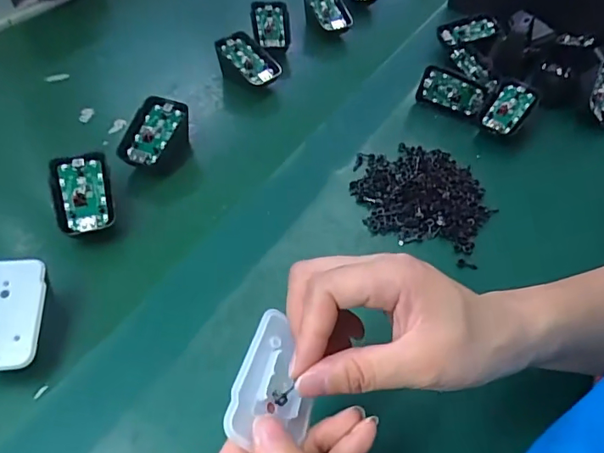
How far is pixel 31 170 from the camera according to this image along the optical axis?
681mm

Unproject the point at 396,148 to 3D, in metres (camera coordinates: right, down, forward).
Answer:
(0.092, -0.076, 0.471)

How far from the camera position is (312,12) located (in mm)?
593

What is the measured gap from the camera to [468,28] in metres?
0.58

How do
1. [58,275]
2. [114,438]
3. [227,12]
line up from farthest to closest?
[227,12] → [58,275] → [114,438]

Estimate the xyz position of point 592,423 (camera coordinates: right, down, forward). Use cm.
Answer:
(12.8, 8.7, 21.0)

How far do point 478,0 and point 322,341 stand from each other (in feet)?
2.04

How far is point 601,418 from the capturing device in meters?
0.21

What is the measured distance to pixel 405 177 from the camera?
1.445 feet

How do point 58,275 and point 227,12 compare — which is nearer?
point 58,275

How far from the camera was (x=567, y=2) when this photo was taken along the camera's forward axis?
649mm

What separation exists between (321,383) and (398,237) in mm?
205

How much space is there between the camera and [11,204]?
0.70 metres

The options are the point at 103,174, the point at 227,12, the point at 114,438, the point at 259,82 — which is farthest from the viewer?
the point at 227,12

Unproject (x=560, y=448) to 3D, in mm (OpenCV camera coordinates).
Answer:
(118, 101, 217)

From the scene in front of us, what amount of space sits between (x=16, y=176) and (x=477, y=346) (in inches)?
26.20

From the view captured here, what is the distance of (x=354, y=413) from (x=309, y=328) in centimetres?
4.7

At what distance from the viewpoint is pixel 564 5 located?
0.65m

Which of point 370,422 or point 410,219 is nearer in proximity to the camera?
point 370,422

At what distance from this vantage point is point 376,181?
1.439 ft

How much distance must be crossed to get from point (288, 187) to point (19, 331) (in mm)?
236

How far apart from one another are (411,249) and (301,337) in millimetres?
199

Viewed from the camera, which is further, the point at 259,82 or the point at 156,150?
the point at 259,82
